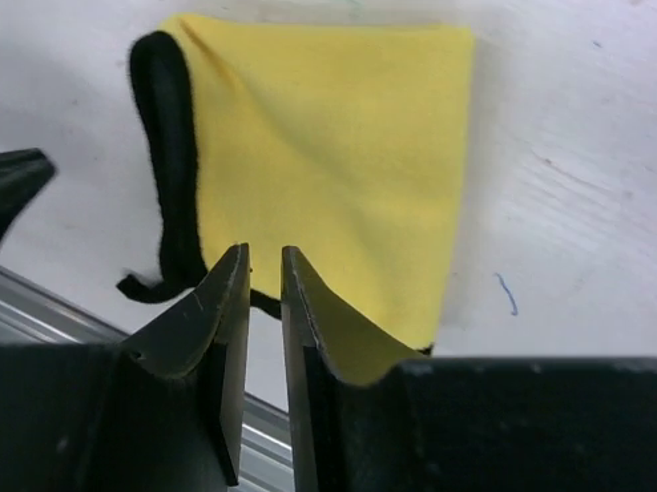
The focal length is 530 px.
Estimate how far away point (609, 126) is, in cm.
20.6
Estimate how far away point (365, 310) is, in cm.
25.2
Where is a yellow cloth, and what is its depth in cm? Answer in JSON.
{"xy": [330, 126], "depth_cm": 20.7}
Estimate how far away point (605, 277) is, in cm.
22.8
